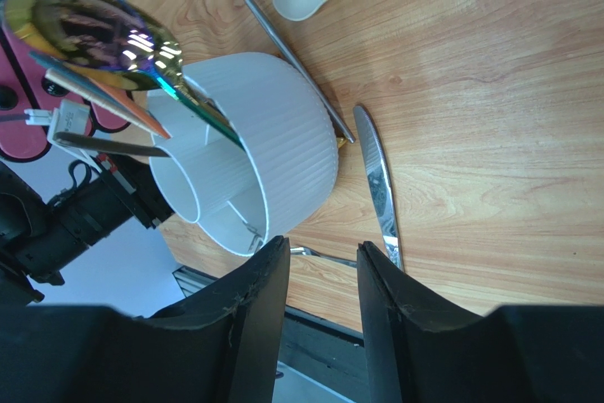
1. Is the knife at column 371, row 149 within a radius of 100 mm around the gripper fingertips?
No
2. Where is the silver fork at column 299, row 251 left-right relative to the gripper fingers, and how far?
Left by 28 mm
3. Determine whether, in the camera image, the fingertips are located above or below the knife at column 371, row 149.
Below
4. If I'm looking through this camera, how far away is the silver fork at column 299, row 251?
419 mm
